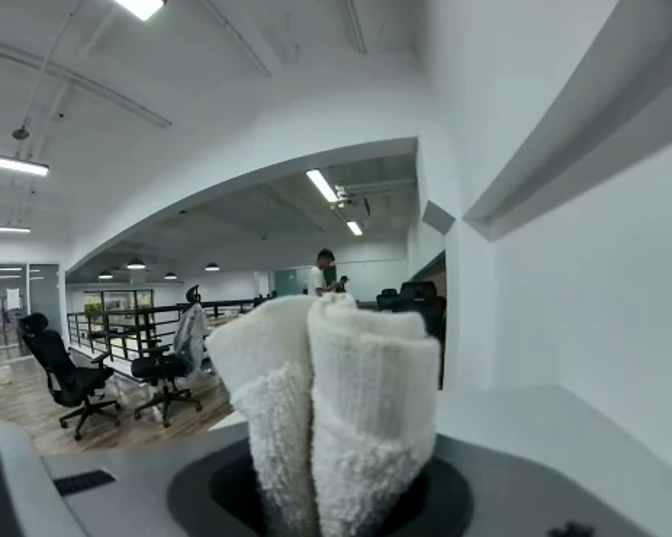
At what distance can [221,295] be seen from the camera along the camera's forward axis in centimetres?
491.7

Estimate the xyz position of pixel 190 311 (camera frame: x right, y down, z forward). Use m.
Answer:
(-1.414, 0.374, 1.852)

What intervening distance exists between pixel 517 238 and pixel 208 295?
5783 millimetres

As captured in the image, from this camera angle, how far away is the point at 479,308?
1.119 m

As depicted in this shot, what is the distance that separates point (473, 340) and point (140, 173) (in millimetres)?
4245

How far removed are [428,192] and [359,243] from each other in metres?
4.457

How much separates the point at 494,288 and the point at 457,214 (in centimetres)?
47.9

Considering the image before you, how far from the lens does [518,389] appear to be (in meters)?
0.509

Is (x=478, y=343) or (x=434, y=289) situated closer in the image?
(x=478, y=343)

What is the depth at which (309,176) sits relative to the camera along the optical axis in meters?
3.301

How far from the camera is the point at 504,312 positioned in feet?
3.140

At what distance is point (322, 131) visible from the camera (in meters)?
1.660

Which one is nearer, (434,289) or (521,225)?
(521,225)

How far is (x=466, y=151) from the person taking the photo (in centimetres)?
100.9

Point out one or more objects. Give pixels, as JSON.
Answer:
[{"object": "cloth", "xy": [331, 415]}]

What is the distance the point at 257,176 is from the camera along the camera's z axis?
6.181ft

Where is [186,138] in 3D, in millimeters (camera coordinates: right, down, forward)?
(-1736, -1627, 2190)

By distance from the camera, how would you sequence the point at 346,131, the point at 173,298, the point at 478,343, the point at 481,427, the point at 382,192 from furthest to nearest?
the point at 173,298, the point at 382,192, the point at 346,131, the point at 478,343, the point at 481,427
